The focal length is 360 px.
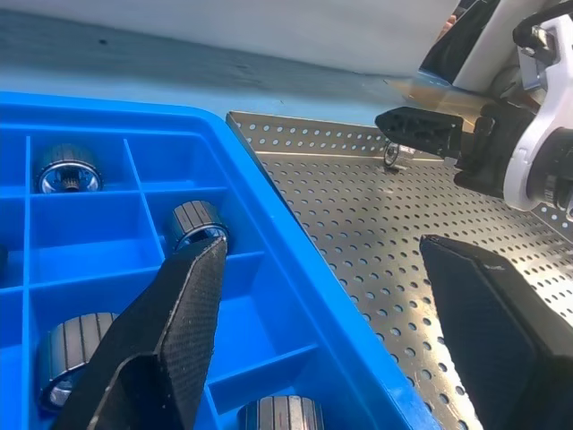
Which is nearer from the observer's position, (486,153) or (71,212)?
(71,212)

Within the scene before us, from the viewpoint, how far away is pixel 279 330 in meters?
0.17

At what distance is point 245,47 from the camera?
573mm

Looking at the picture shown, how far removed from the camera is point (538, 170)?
0.727ft

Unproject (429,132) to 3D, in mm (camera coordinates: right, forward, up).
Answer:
(123, 303, 73)

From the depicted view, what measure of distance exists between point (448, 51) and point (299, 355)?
3.337ft

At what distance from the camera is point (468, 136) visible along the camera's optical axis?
27.7cm

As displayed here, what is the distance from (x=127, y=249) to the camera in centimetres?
19.4

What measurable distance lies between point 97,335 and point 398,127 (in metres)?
0.30

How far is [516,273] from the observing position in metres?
0.08

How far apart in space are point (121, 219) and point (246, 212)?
0.225 ft

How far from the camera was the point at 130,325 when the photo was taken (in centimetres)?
6.4

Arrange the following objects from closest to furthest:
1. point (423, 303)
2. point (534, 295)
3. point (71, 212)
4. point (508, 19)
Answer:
point (534, 295)
point (71, 212)
point (423, 303)
point (508, 19)

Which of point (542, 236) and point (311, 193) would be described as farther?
point (542, 236)

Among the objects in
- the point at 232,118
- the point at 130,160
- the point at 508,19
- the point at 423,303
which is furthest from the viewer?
the point at 508,19

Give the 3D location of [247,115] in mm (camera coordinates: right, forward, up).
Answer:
(-37, 319, 92)

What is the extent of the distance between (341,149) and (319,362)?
0.960ft

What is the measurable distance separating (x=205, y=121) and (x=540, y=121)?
0.709 feet

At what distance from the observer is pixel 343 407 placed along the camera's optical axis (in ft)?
0.45

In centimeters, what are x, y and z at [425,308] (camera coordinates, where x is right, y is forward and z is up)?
(9.9, 24.9, -6.7)

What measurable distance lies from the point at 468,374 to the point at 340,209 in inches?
9.58

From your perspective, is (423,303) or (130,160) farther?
(423,303)

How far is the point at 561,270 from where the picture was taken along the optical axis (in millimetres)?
357
